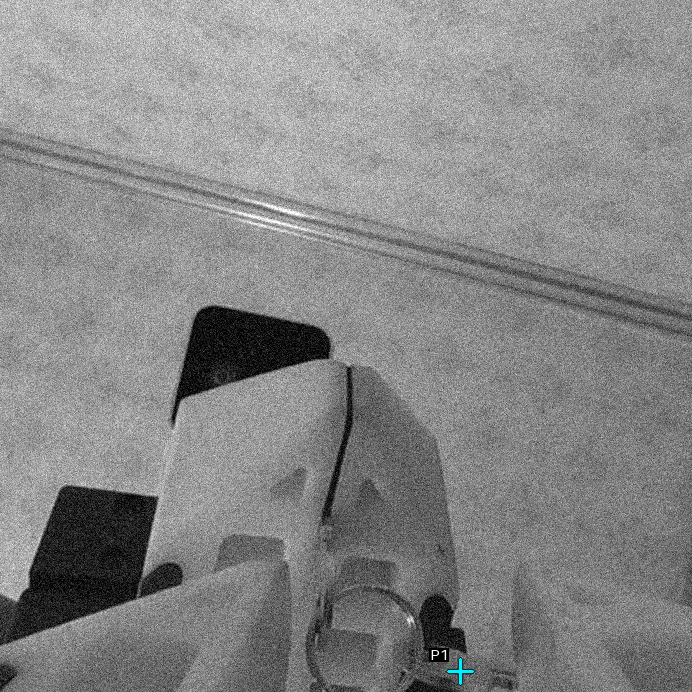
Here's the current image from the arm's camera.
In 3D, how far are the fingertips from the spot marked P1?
The spot marked P1 is 3.4 centimetres away.

